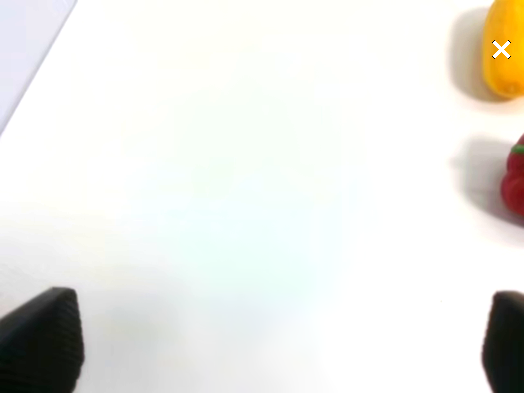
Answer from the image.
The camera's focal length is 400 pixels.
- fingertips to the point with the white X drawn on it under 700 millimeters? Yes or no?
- Yes
